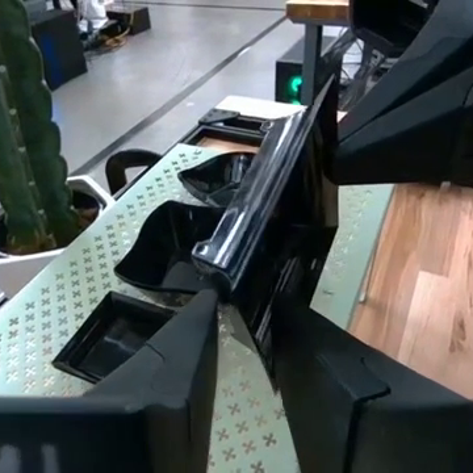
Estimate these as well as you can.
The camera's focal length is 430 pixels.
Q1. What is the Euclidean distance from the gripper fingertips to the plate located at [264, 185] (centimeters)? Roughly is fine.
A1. 3cm in a straight line.

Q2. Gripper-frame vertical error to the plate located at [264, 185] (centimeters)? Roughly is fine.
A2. Shift 3cm up.

